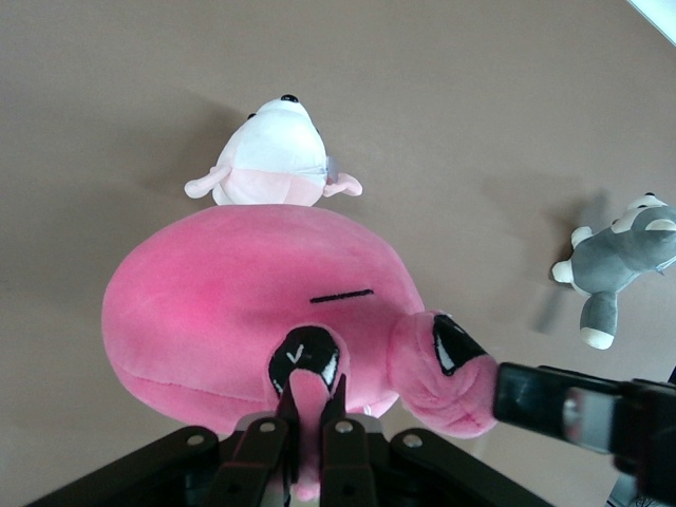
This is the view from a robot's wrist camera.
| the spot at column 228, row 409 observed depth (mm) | 176 |
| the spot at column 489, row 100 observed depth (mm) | 609 |
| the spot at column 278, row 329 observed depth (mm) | 183 |
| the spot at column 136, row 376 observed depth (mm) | 179 |
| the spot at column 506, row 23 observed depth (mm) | 586 |
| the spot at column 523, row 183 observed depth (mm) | 671 |
